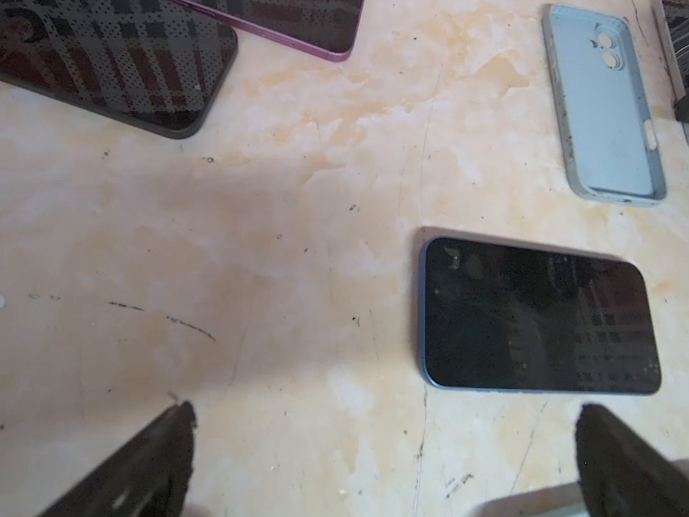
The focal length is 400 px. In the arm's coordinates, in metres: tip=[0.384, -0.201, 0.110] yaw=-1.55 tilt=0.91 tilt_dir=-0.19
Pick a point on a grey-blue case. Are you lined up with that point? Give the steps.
Grey-blue case: pixel (611, 154)
Spot straight below the gripper: (324, 413)
Offset right in the picture ≈ 0.192 m
Offset up in the picture ≈ 0.150 m
Picture right, in the arm's axes = (cos(yaw), sin(yaw)) = (cos(-1.55), sin(-1.55)) = (0.021, -1.000)
Picture up, in the arm's axes = (-sin(yaw), cos(yaw)) = (1.000, 0.021)
Move = offset right × picture right + offset up × picture up = 0.192 × (0.021, -1.000) + 0.150 × (1.000, 0.021) = (0.154, -0.189) m
Target = tip + move = (0.384, -0.201) + (0.154, -0.189) = (0.538, -0.390) m
Distance to move = √(0.154² + (-0.189)²) = 0.244 m
Lined up (within 0.02 m)? 0.244 ≥ 0.02, so no
